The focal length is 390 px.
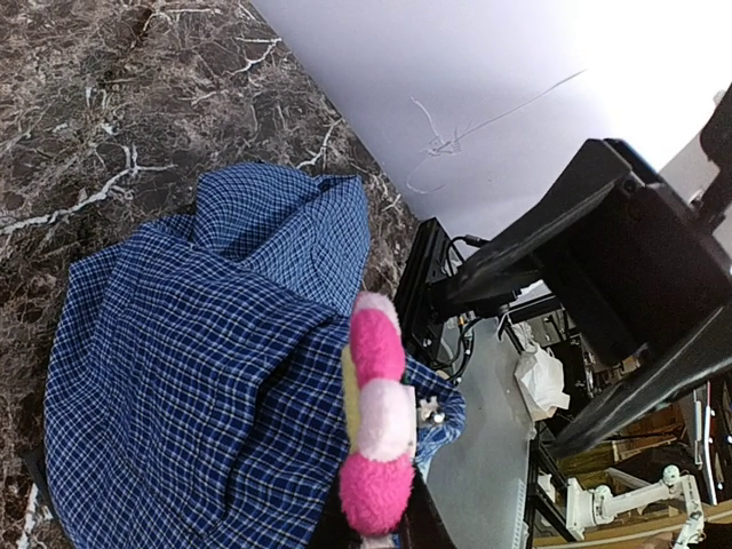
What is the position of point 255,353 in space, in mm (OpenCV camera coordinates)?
(-41, 32, 150)

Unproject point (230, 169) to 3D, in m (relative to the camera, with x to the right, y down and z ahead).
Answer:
(-0.115, -0.091, 0.329)

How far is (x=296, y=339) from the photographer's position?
152 mm

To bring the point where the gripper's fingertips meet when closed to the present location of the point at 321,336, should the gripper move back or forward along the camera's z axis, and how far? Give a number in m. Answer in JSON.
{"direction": "forward", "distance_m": 0.062}

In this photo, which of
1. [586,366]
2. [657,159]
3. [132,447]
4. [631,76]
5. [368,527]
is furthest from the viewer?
[586,366]

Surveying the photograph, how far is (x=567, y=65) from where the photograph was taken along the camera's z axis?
0.52 metres

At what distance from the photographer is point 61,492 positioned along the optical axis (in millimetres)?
144

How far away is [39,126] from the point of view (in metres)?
0.23

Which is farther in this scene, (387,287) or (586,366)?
(586,366)

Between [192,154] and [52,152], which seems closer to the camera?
[52,152]

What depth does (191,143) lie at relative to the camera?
36.0 cm

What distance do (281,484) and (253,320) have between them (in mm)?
69

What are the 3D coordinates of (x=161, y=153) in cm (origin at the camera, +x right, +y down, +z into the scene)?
(-18.7, -11.2, 32.8)

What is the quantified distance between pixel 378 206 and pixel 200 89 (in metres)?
0.32

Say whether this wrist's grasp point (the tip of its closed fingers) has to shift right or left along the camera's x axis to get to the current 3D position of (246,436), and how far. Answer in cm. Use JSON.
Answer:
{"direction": "left", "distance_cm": 4.5}

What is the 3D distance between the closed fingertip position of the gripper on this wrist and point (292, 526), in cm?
5.1

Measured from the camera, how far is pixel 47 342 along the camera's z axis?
0.20m

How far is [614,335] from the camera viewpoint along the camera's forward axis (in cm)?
13.9

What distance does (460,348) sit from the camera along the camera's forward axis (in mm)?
646

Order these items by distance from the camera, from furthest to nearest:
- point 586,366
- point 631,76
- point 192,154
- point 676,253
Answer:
point 586,366
point 631,76
point 192,154
point 676,253

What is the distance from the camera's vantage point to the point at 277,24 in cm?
57.7

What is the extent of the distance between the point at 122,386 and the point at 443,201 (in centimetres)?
66.4

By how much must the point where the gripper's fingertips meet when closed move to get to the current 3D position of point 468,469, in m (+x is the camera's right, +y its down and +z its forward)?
(0.169, 0.257, 0.459)

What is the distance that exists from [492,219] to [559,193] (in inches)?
26.22

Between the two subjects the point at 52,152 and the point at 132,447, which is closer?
the point at 132,447

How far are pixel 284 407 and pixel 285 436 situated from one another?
11 mm

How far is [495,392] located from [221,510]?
0.69 meters
